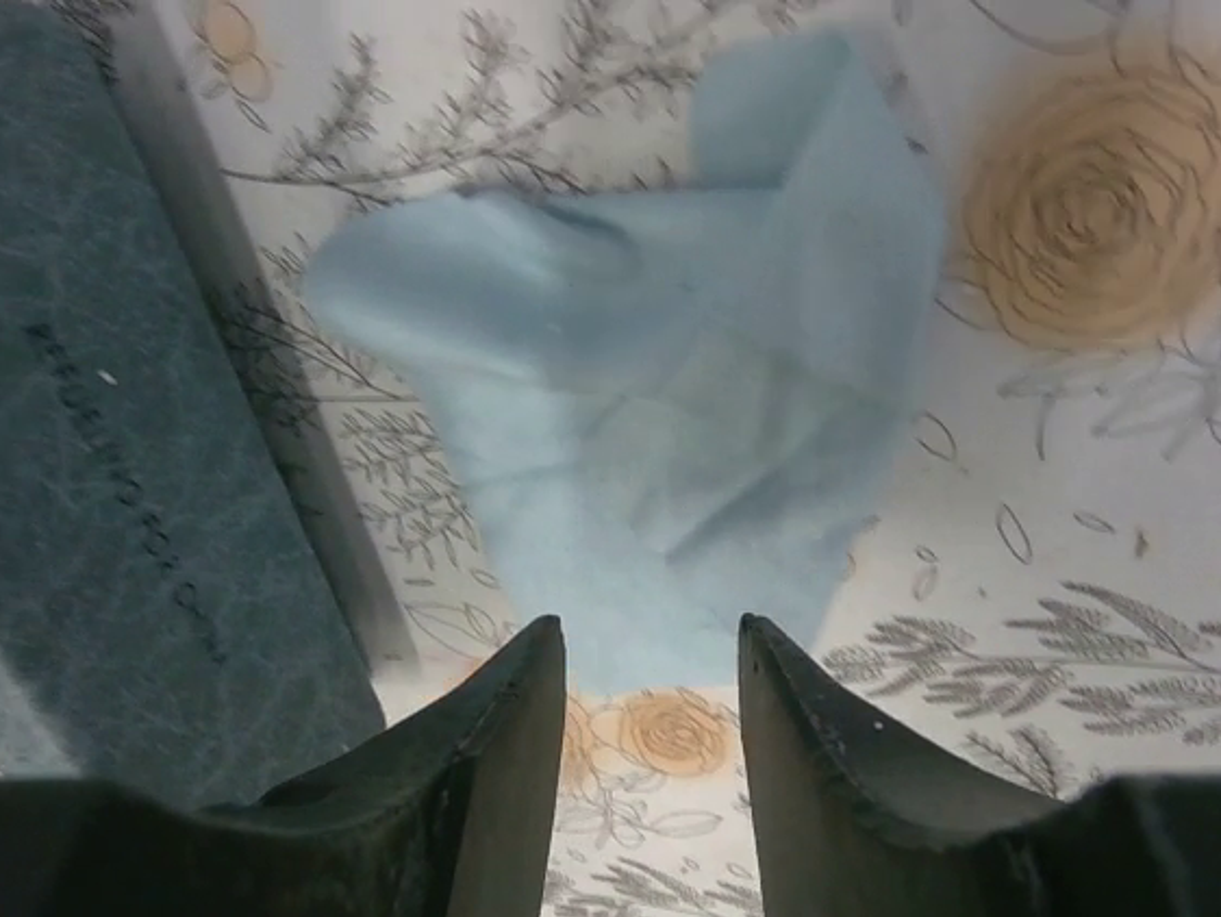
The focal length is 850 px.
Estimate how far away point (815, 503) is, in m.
0.167
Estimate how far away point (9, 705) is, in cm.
12.8
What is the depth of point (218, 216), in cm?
17.2
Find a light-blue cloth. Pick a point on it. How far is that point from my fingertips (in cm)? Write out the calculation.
Where the fingertips would meet: at (645, 641), depth ≈ 14.9 cm
Light-blue cloth: at (659, 379), depth ≈ 16.2 cm
Ahead = object depth - fingertip depth = 16.2 - 14.9 = 1.3 cm
Right of the fingertips ≈ 0.2 cm
Down from the fingertips ≈ -4.8 cm
Total distance = √(ahead² + right² + down²) = √(1.3² + 0.2² + (-4.8)²) = 5.0 cm
